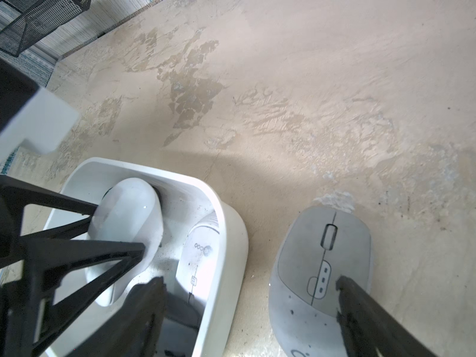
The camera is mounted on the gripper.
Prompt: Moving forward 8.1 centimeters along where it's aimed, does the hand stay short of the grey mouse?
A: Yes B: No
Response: B

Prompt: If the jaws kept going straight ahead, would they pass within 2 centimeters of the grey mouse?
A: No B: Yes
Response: A

